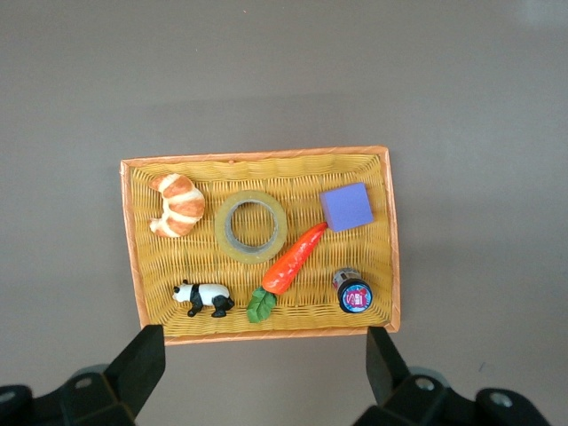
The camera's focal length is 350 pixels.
the tape located at column 252, row 225 side relative to gripper (left/right) ... Left
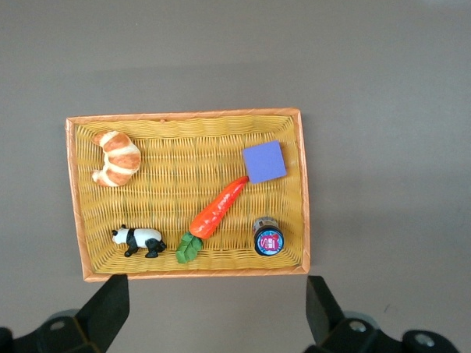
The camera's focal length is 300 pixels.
the whole tray located at column 187, row 184 side relative to gripper (left/right) ... Left
